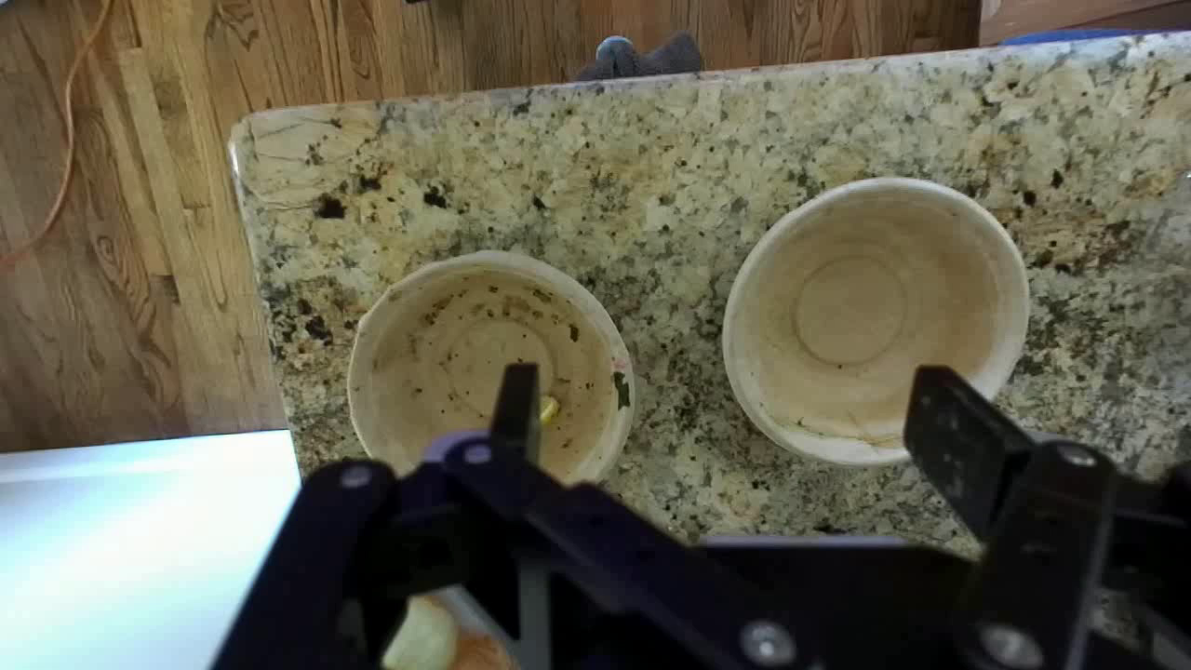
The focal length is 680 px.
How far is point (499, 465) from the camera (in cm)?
11.3
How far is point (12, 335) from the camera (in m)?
1.646
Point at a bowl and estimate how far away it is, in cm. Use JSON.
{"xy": [882, 289], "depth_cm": 51.8}
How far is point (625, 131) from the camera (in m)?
0.494
